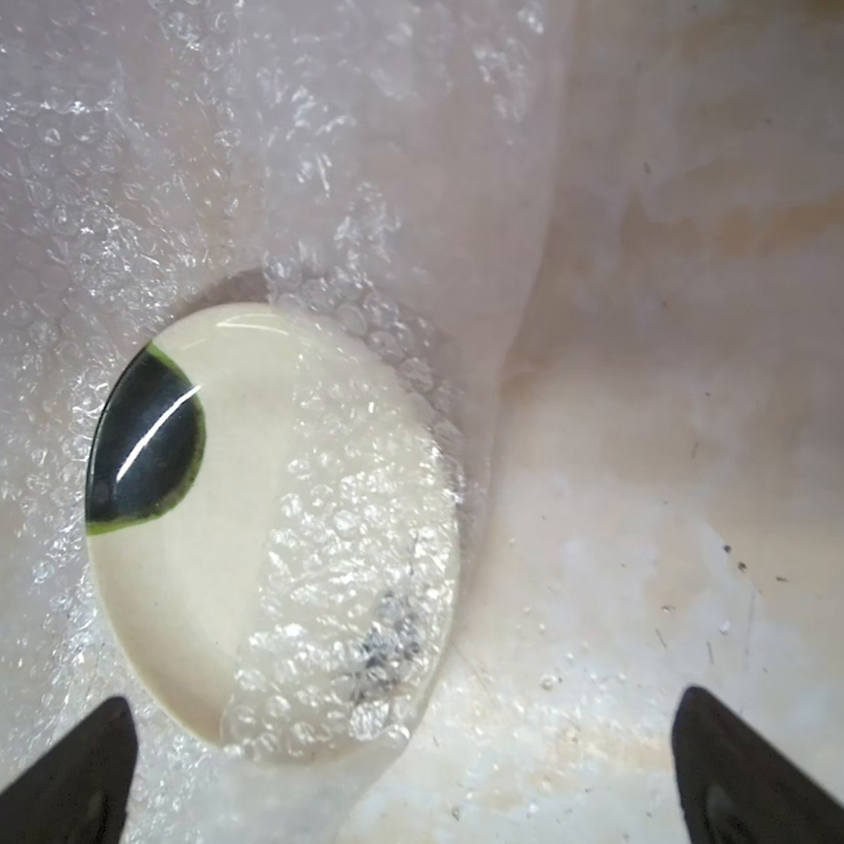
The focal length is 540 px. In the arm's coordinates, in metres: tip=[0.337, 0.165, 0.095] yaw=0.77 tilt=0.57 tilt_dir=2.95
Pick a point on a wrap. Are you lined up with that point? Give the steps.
Wrap: at (343, 601)
Spot straight below the gripper: (487, 592)
Gap right in the image: about -0.051 m
Gap up in the image: about -0.008 m
Image right, in the arm's axes = (cos(yaw), sin(yaw)) = (cos(0.77), sin(0.77)) = (0.718, 0.696)
Image up, in the arm's axes = (-sin(yaw), cos(yaw)) = (-0.696, 0.718)
Move = gap right * image right + gap up * image up = -0.051 * (0.718, 0.696) + (-0.008) * (-0.696, 0.718) = (-0.031, -0.041) m
Goal = tip + move = (0.337, 0.165) + (-0.031, -0.041) = (0.306, 0.124) m
Distance to move = sqrt((-0.031)^2 + (-0.041)^2) = 0.051 m
Lined up (within 0.02 m)? 0.051 >= 0.02, so no
